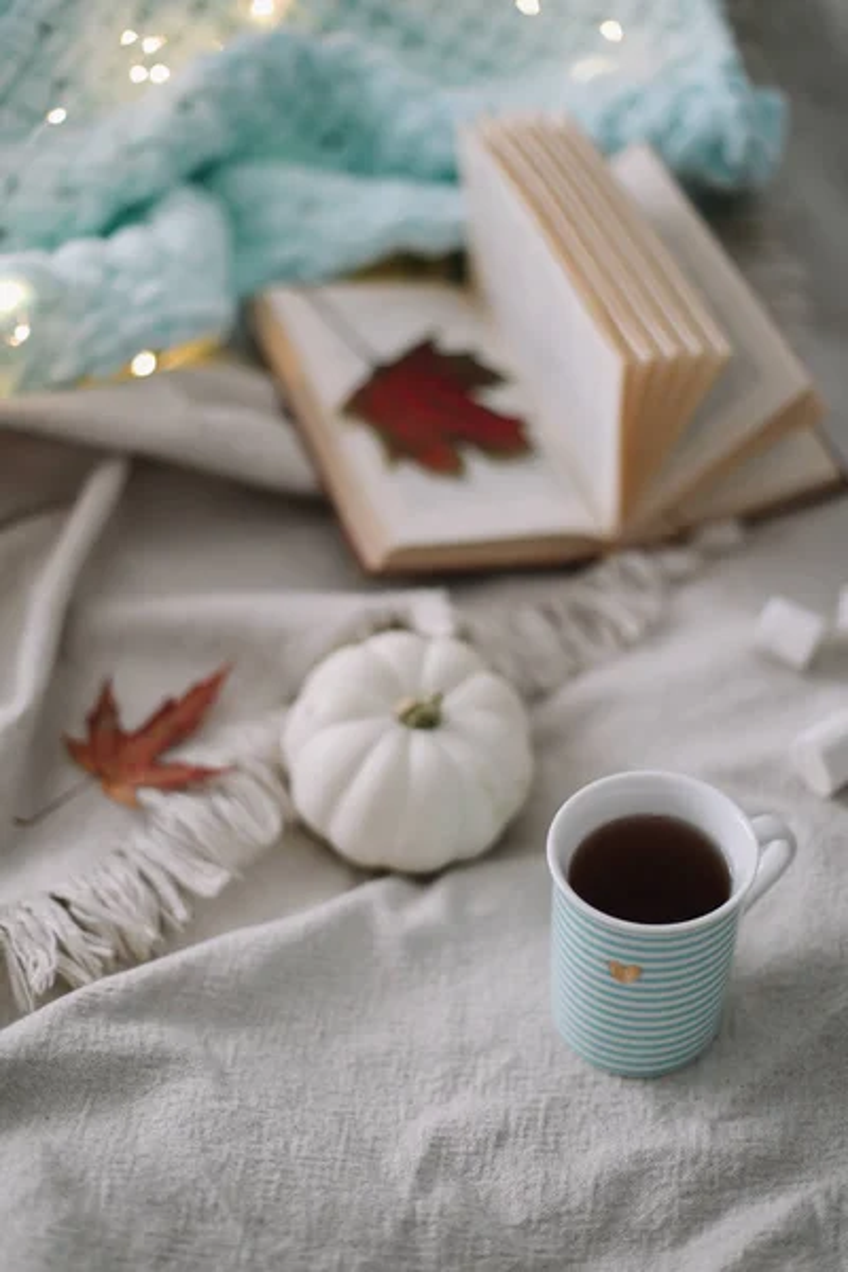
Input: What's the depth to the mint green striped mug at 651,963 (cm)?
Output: I'd estimate 76.5cm.
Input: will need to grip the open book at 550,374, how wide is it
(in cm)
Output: I'd put it at 22.8cm.
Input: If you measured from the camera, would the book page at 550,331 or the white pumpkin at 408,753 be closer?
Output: Should be the white pumpkin.
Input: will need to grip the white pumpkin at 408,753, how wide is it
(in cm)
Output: The white pumpkin at 408,753: about 9.9cm.
